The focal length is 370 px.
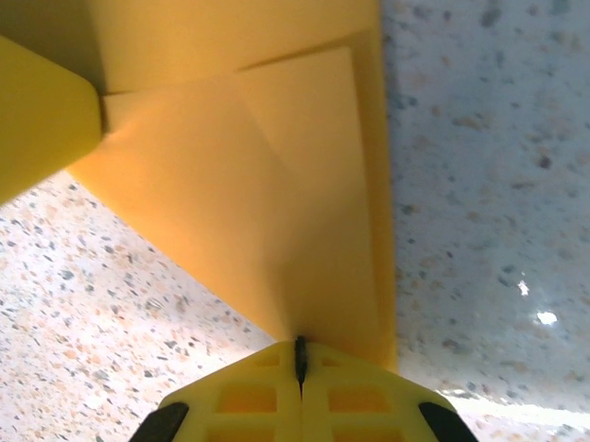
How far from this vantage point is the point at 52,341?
12.5 centimetres

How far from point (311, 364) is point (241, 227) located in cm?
3.4

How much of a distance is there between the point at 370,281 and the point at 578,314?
0.042 metres

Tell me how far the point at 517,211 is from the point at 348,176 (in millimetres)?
33

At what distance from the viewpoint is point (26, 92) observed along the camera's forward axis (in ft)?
0.211

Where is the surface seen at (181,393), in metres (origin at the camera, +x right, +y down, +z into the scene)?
(-0.021, 0.031, 0.066)

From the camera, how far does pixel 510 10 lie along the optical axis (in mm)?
60

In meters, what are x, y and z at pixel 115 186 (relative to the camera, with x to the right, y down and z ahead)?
(-0.045, -0.009, 0.093)

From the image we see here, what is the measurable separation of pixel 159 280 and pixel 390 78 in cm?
7.7

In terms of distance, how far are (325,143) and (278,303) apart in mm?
41

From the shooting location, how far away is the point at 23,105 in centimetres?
6.4

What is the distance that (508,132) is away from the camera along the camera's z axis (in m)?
0.067

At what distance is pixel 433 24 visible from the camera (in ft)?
0.210

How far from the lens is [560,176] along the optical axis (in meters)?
0.067

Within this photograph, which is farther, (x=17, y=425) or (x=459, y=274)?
(x=17, y=425)

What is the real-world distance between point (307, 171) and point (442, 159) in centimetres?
2.7

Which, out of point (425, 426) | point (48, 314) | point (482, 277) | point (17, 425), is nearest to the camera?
point (425, 426)

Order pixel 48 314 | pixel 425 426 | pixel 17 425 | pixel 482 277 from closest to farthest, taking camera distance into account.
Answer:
pixel 425 426
pixel 482 277
pixel 48 314
pixel 17 425

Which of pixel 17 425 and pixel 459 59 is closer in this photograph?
pixel 459 59

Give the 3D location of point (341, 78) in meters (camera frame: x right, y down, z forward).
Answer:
(0.009, -0.027, 0.069)

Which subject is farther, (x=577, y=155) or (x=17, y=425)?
(x=17, y=425)

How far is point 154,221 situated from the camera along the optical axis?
94mm

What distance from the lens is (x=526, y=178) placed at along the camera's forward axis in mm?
68
